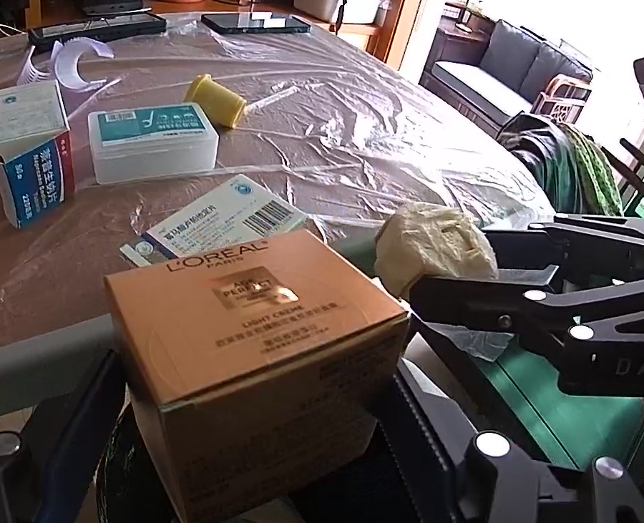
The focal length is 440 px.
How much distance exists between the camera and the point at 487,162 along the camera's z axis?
403mm

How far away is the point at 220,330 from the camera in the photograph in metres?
0.084

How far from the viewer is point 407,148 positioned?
0.373 m

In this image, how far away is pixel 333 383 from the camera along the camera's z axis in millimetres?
88

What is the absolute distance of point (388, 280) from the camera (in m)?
0.173

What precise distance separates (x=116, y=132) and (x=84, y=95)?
112 millimetres

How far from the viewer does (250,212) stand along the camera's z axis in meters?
0.234

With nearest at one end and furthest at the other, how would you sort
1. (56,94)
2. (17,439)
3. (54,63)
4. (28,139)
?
(17,439), (28,139), (56,94), (54,63)

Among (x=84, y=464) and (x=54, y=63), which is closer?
(x=84, y=464)

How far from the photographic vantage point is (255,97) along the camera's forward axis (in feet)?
1.207

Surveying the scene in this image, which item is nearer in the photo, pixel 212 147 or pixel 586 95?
pixel 212 147

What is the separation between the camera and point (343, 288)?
9.9cm

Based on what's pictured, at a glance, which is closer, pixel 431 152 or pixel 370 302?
pixel 370 302

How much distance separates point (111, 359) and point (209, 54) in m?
0.413

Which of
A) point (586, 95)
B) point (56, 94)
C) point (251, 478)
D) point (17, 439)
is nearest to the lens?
point (17, 439)

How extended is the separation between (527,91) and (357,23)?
1346 millimetres

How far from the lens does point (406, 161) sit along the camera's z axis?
354 millimetres

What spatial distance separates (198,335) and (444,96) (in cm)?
258.2

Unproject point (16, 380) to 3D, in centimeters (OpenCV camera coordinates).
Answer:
(-11.8, 4.9, 13.8)

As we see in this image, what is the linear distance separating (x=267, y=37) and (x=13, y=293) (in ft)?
1.477

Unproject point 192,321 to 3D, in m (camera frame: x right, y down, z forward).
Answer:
(-0.026, 0.012, 0.086)

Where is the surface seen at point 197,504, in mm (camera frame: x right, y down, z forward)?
(-26, 55, 86)

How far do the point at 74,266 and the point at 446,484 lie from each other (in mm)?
197
